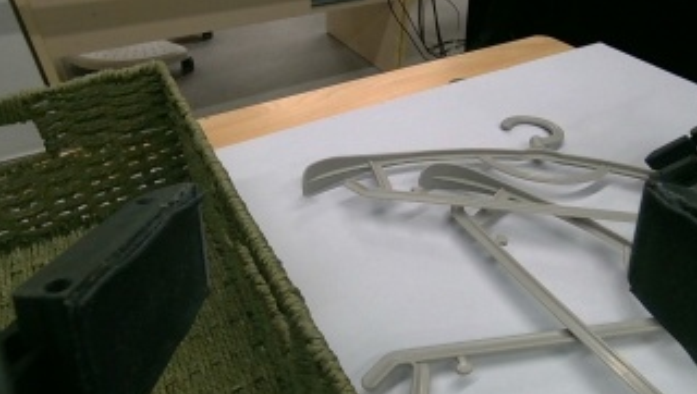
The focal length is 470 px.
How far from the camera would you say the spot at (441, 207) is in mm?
approx. 396 mm
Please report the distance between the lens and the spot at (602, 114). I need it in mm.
approx. 521 mm
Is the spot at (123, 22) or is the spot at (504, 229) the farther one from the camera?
the spot at (123, 22)
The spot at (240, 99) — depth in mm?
approx. 1711 mm
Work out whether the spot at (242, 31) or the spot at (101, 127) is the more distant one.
the spot at (242, 31)
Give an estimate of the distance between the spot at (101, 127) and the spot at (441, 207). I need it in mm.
approx. 264 mm
